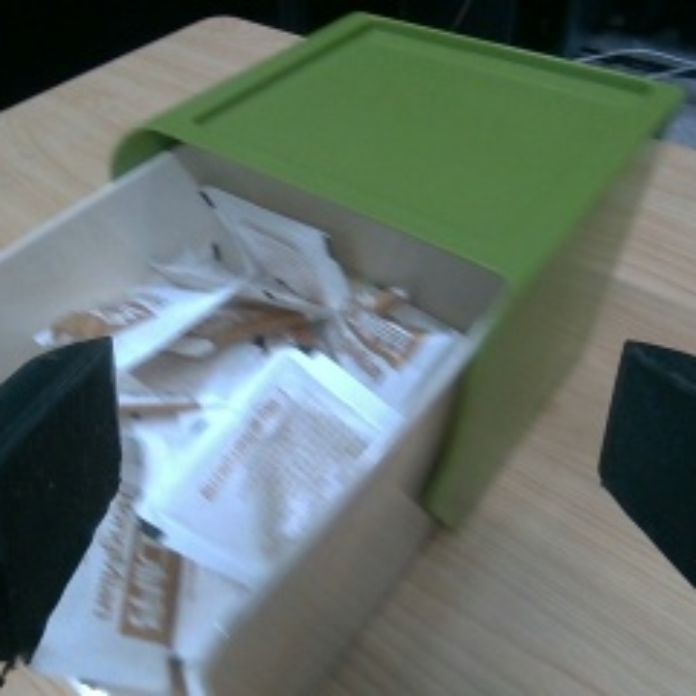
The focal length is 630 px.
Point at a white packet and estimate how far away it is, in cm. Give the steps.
Location: (271, 471)
Edges: (188, 556), (353, 381)
Size in pixels = sqrt((353 - 188)^2 + (556 - 381)^2) = 241 px
True size: about 6.4 cm
Depth = focal length * true size / size in pixels = 630 * 6.4 / 241 = 16.7 cm
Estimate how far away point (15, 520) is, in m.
0.067
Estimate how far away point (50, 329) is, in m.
0.218
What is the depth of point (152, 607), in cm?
17.4
